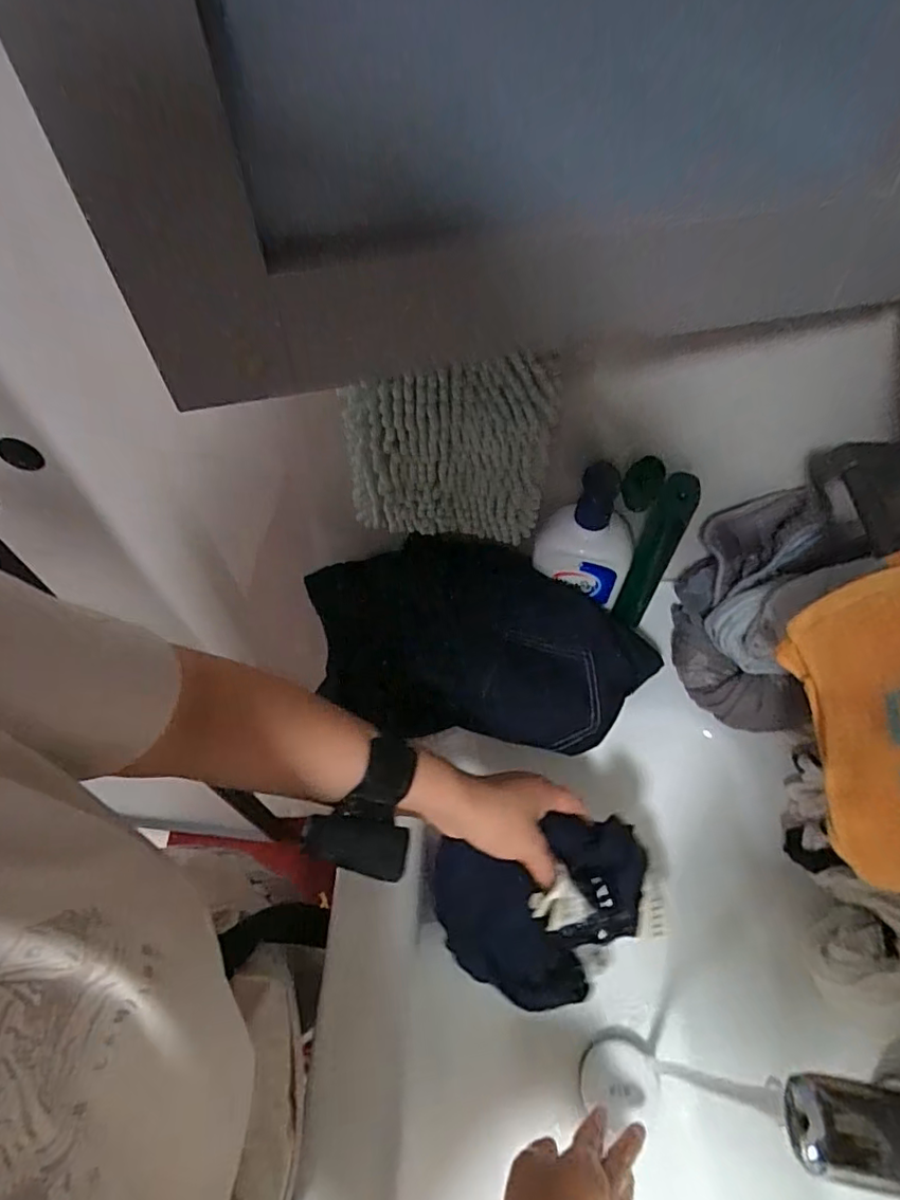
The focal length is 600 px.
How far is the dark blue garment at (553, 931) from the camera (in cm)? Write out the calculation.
Opposite edges: (433, 903), (646, 903)
Actual size ≈ 16.8 cm
Size in pixels = 646 - 433 = 213 px
Distance = focal length × actual size / size in pixels = 600 × 16.8 / 213 = 47.3 cm
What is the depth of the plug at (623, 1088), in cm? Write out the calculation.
Opposite edges: (609, 1034), (609, 1141)
Actual size ≈ 9.2 cm
Size in pixels = 1141 - 1034 = 107 px
Distance = focal length × actual size / size in pixels = 600 × 9.2 / 107 = 51.6 cm
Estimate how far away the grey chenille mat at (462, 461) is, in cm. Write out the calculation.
Opposite edges: (342, 422), (556, 422)
Actual size ≈ 16.7 cm
Size in pixels = 556 - 342 = 214 px
Distance = focal length × actual size / size in pixels = 600 × 16.7 / 214 = 46.8 cm
